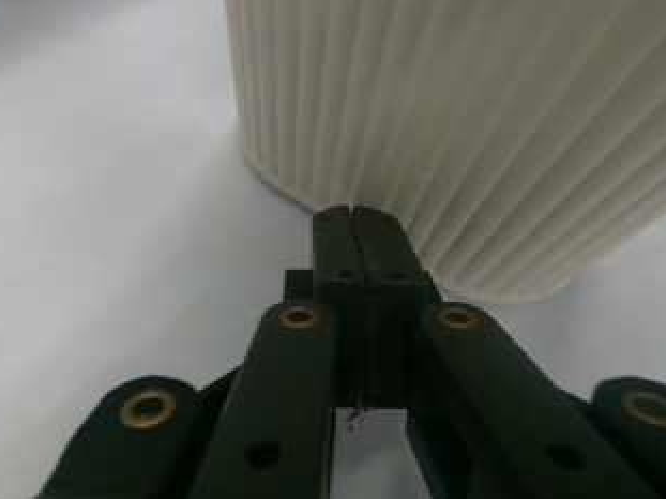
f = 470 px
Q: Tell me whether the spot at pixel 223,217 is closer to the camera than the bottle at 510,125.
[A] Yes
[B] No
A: B
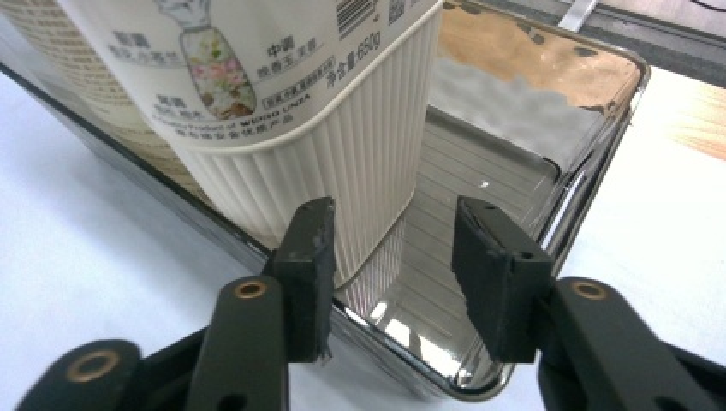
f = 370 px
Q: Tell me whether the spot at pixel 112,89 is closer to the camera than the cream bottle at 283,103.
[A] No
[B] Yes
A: A
